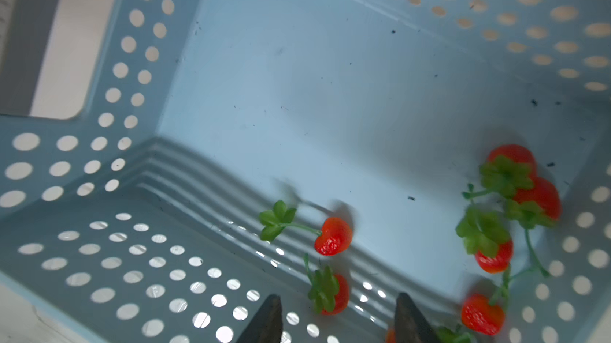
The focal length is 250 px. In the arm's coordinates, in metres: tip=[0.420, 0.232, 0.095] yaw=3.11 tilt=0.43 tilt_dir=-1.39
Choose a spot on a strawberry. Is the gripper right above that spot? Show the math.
Strawberry: pixel (482, 317)
Where the gripper would land: (340, 247)
Offset right in the image ≈ 0.090 m
Offset up in the image ≈ -0.037 m
Image right, in the arm's axes = (cos(yaw), sin(yaw)) = (cos(3.11), sin(3.11)) = (-1.000, 0.032)
Image up, in the arm's axes = (-sin(yaw), cos(yaw)) = (-0.032, -1.000)
Move = offset right × image right + offset up × image up = 0.090 × (-1.000, 0.032) + (-0.037) × (-0.032, -1.000) = (-0.089, 0.040) m
Target = tip + move = (0.420, 0.232) + (-0.089, 0.040) = (0.331, 0.272) m
Distance to move = √((-0.089)² + 0.040²) = 0.098 m
Lined up (within 0.02 m)? 0.098 ≥ 0.02, so no
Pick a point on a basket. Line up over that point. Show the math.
Basket: pixel (328, 83)
Where the gripper would land: (340, 247)
Offset right in the image ≈ -0.009 m
Offset up in the image ≈ 0.103 m
Image right, in the arm's axes = (cos(yaw), sin(yaw)) = (cos(3.11), sin(3.11)) = (-1.000, 0.032)
Image up, in the arm's axes = (-sin(yaw), cos(yaw)) = (-0.032, -1.000)
Move = offset right × image right + offset up × image up = -0.009 × (-1.000, 0.032) + 0.103 × (-0.032, -1.000) = (0.006, -0.103) m
Target = tip + move = (0.420, 0.232) + (0.006, -0.103) = (0.426, 0.129) m
Distance to move = √(0.006² + (-0.103)²) = 0.103 m
Already lined up (within 0.02 m)? 0.103 ≥ 0.02, so no
